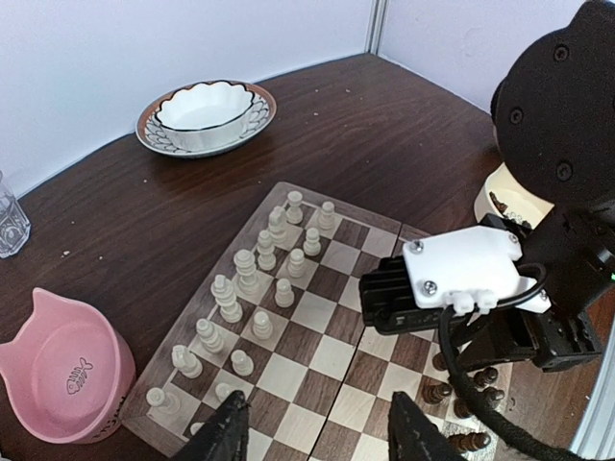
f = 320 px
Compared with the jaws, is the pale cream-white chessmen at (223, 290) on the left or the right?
Left.
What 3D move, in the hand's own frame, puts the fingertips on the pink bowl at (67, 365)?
23 cm left / 11 cm down / 9 cm forward.
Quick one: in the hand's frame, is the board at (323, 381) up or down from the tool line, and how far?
10 cm down.
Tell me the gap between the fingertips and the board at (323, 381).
Around 15 cm.
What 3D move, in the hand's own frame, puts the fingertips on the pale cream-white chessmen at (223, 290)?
7 cm left / 3 cm down / 12 cm forward.
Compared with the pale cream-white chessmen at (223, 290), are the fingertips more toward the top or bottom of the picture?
Bottom.
